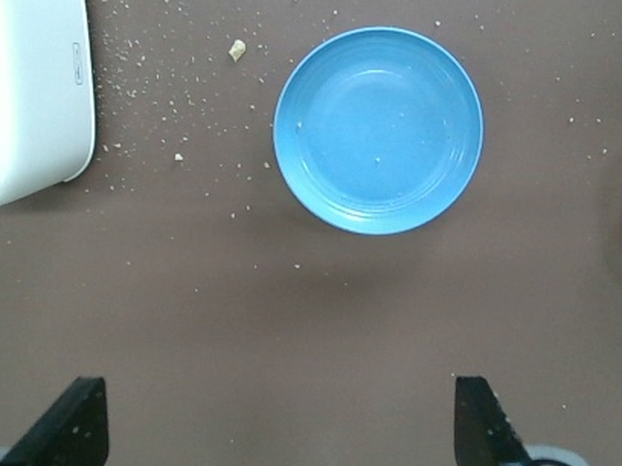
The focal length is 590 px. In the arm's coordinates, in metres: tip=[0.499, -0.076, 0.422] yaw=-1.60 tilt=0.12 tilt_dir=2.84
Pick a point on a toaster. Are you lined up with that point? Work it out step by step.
Toaster: pixel (28, 52)
Spot straight below the gripper: (324, 140)
Error right in the image ≈ -0.222 m
Error up in the image ≈ 0.093 m
Image right, in the arm's axes = (cos(yaw), sin(yaw)) = (cos(-1.60), sin(-1.60)) = (-0.029, -1.000)
Image up, in the arm's axes = (-sin(yaw), cos(yaw)) = (1.000, -0.029)
Move = error right · image right + error up · image up = -0.222 · (-0.029, -1.000) + 0.093 · (1.000, -0.029) = (0.099, 0.219) m
Goal = tip + move = (0.499, -0.076) + (0.099, 0.219) = (0.598, 0.143) m
Distance to move = √(0.099² + 0.219²) = 0.240 m
Lined up (within 0.02 m)? 0.240 ≥ 0.02, so no
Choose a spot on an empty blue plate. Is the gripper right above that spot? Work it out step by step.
Empty blue plate: pixel (377, 130)
Spot straight below the gripper: (324, 140)
Error right in the image ≈ 0.052 m
Error up in the image ≈ 0.010 m
Image right, in the arm's axes = (cos(yaw), sin(yaw)) = (cos(-1.60), sin(-1.60)) = (-0.029, -1.000)
Image up, in the arm's axes = (-sin(yaw), cos(yaw)) = (1.000, -0.029)
Move = error right · image right + error up · image up = 0.052 · (-0.029, -1.000) + 0.010 · (1.000, -0.029) = (0.008, -0.052) m
Goal = tip + move = (0.499, -0.076) + (0.008, -0.052) = (0.507, -0.128) m
Distance to move = √(0.008² + (-0.052)²) = 0.053 m
Lined up (within 0.02 m)? 0.053 ≥ 0.02, so no
